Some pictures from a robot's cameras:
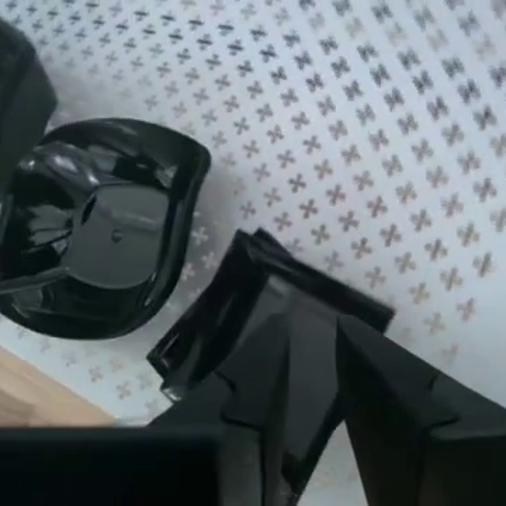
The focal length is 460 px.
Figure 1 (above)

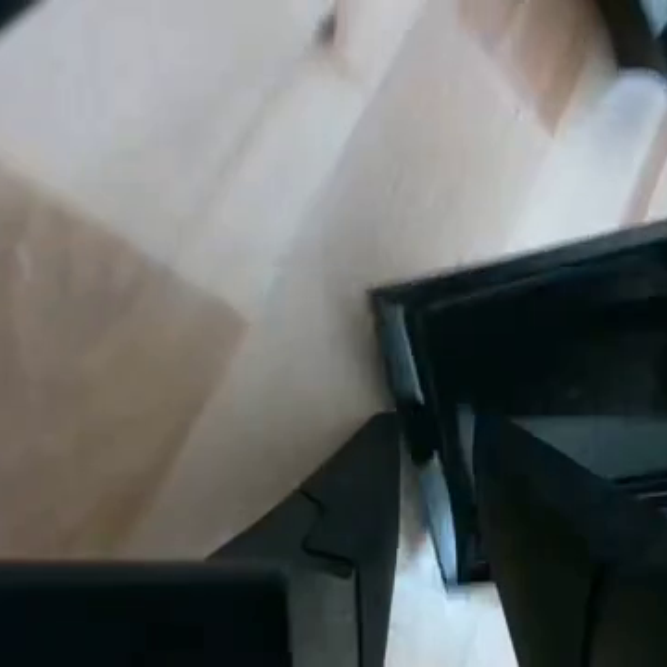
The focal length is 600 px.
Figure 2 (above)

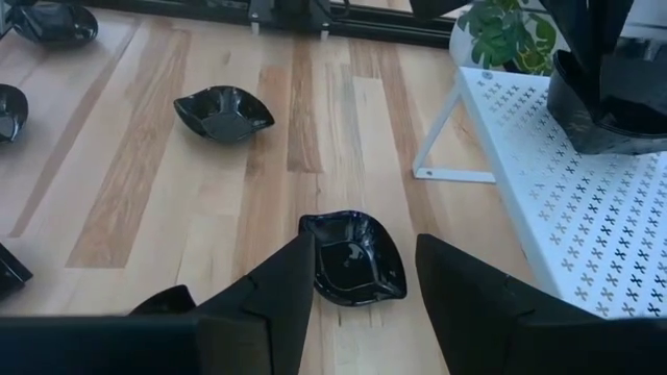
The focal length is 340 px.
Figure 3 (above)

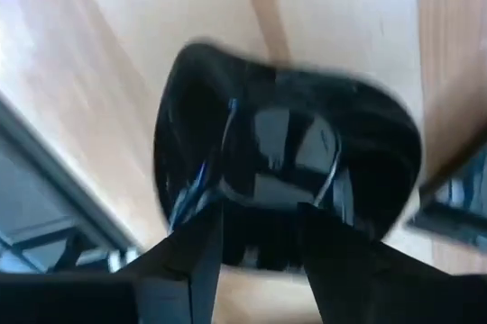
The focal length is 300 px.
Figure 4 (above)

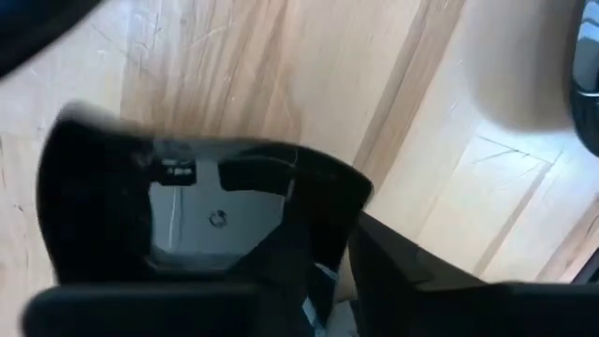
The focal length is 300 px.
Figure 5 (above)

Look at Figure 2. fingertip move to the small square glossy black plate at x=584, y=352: Right by 2.9 cm, up by 1.3 cm and forward by 1.4 cm.
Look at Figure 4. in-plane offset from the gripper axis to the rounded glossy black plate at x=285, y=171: Right by 0.7 cm and up by 2.0 cm.
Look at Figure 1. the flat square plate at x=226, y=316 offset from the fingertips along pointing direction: 4.0 cm.
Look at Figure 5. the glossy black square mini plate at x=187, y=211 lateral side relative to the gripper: Left.
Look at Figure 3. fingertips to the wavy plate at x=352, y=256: 19.3 cm.
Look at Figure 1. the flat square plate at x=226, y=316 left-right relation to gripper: Left.
